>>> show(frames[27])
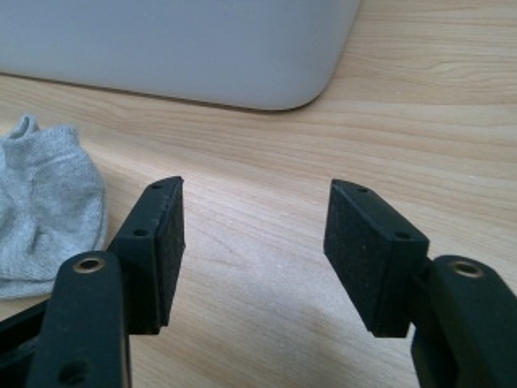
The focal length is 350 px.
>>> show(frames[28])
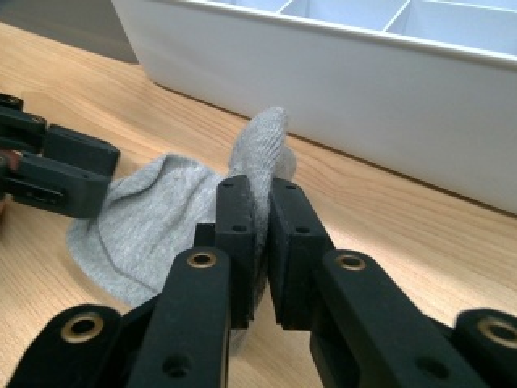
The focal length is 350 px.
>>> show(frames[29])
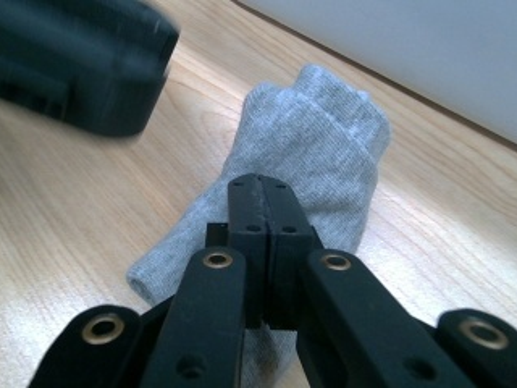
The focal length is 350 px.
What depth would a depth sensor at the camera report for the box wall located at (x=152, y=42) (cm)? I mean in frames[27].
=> 17.4 cm
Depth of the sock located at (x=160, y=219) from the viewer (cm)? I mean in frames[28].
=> 18.6 cm
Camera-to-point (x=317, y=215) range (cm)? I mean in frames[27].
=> 15.0 cm
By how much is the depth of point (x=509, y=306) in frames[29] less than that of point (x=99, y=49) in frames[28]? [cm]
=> 19.6 cm
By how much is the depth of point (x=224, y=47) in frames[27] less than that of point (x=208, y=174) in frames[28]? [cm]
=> 4.0 cm
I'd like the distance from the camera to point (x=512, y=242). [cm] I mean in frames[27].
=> 13.8 cm
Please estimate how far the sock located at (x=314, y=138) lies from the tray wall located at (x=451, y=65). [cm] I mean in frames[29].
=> 8.2 cm
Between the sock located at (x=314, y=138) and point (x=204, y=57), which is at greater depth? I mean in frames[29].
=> Point (x=204, y=57)
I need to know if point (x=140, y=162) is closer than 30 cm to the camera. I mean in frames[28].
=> Yes
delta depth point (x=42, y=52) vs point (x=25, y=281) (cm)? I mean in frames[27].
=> 7.8 cm
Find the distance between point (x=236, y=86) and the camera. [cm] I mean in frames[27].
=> 18.0 cm
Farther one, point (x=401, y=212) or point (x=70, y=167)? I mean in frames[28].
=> Point (x=401, y=212)
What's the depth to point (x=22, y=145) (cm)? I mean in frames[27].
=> 14.2 cm
